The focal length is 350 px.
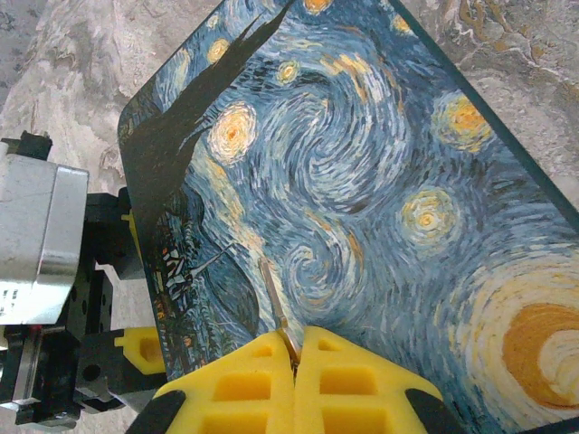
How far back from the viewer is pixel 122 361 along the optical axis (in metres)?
0.137

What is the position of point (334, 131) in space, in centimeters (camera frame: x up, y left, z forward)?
(2.7, -1.4, 11.0)

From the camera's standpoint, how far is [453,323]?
0.083 meters

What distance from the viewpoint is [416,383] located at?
2.54 inches

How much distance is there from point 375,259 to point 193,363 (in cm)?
7.4

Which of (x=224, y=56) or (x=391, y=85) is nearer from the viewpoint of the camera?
(x=391, y=85)

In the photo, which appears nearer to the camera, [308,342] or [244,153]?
[308,342]

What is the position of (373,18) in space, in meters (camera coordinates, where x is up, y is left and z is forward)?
(0.061, -0.025, 0.108)

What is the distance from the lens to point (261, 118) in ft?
0.410

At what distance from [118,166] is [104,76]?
0.374 feet

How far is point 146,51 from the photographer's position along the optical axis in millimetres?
316

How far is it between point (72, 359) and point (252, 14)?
0.160 m

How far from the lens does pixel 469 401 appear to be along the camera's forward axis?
7.9cm

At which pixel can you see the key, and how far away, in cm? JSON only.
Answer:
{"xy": [273, 303], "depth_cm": 11.0}

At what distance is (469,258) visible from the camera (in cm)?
8.4

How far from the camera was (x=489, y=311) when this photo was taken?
8.0cm

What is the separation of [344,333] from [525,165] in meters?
0.061

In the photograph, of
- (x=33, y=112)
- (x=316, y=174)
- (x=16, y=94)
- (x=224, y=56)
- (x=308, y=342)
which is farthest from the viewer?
(x=16, y=94)
